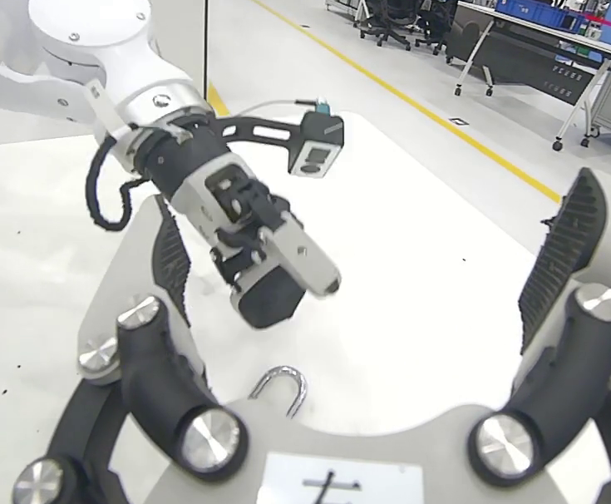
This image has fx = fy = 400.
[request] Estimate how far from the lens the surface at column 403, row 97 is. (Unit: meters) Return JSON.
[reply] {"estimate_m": 2.899}
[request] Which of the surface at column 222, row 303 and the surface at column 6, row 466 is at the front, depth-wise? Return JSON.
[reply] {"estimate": "surface at column 6, row 466"}
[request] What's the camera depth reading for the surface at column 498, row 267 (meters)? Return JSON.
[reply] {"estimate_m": 0.456}
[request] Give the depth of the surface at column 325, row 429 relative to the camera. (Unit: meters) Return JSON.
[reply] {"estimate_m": 0.312}
